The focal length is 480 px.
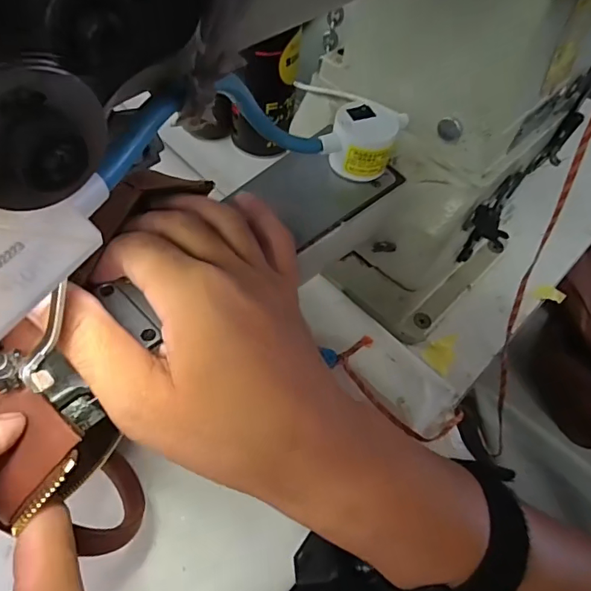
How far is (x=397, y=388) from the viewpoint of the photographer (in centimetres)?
35.6

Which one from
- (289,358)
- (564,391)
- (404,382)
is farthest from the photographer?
(564,391)

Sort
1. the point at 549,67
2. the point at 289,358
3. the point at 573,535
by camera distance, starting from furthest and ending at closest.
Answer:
the point at 549,67 > the point at 573,535 > the point at 289,358

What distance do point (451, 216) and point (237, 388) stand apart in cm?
20.2

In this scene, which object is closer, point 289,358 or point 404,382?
point 289,358

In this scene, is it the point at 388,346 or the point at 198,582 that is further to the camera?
the point at 388,346

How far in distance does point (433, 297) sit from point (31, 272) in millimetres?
374

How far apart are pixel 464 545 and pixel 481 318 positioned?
0.270 m

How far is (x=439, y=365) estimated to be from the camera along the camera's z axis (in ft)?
1.316

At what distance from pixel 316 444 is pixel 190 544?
0.174 meters

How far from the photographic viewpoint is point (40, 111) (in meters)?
0.082

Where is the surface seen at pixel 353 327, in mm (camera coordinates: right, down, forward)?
(46, 26, 380)

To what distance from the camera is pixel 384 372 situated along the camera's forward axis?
1.190 feet

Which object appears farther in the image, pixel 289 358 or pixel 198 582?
pixel 198 582

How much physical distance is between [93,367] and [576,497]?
66.8 cm

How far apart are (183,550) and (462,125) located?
30.7 centimetres

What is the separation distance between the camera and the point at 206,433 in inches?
6.61

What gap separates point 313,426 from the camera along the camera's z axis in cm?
17.7

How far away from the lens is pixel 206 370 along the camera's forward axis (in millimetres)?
169

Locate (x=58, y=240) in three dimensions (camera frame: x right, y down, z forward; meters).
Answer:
(-0.053, -0.012, 0.107)

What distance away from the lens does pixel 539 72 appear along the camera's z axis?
10.36 inches

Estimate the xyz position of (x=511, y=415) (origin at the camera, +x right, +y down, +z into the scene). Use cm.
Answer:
(28.2, 15.7, 62.5)

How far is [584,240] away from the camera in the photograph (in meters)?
0.509
